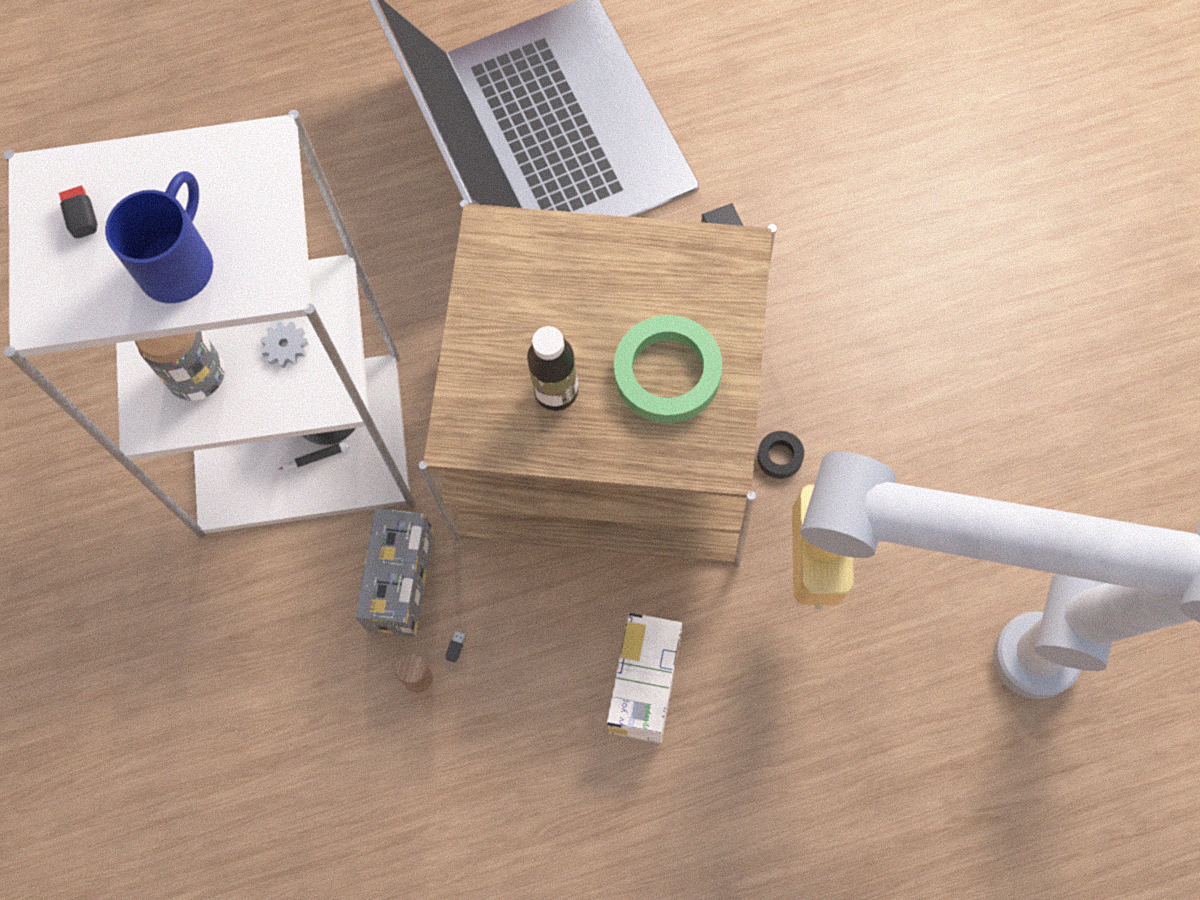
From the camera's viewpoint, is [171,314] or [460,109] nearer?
[171,314]

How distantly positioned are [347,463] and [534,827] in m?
0.50

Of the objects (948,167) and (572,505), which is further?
(948,167)

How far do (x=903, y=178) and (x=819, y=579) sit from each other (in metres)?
0.66

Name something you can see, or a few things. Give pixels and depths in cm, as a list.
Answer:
- box (395, 572): 170.2 cm

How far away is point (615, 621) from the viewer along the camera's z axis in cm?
175.1

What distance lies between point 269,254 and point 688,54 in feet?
2.99

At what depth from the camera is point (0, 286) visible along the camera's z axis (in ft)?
6.33

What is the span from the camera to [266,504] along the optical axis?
180.1 centimetres

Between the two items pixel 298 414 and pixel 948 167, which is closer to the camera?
pixel 298 414

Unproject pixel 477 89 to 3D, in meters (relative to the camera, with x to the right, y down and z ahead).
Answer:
(-0.167, -0.492, 1.992)

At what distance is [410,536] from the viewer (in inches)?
67.57

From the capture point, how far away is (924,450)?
181.0 centimetres

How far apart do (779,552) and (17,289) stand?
91.8 centimetres

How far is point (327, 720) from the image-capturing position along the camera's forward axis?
1724mm

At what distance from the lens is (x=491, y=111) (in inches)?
77.94

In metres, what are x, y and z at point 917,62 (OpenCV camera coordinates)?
(0.434, -0.530, 1.996)

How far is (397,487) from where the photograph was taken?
1802mm
